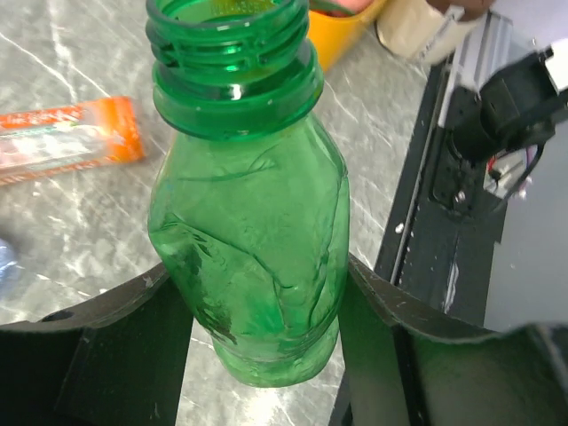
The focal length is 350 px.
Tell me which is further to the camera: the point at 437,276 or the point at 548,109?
the point at 437,276

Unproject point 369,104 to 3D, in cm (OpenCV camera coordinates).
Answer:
(11.9, -15.2, 47.5)

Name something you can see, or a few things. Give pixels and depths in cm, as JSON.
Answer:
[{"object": "green bottle", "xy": [248, 240], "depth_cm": 8.4}]

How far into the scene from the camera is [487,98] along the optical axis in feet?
1.251

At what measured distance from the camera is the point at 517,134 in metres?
0.375

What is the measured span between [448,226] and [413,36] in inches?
10.33

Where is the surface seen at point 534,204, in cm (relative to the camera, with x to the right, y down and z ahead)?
(35.5, -1.5, 48.4)

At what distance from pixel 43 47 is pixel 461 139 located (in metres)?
0.521

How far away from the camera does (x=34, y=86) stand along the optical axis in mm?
378

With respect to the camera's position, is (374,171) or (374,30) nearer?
(374,171)

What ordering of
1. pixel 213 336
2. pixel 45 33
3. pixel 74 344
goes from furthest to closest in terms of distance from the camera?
1. pixel 45 33
2. pixel 213 336
3. pixel 74 344

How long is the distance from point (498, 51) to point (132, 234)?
0.622 m

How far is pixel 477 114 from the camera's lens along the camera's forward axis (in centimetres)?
42.3

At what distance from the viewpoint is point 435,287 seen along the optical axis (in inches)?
16.16

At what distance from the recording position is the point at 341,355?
0.229ft

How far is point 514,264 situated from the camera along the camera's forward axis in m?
0.445

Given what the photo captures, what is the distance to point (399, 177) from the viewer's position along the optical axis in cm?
45.1

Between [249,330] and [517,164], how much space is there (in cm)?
51.1
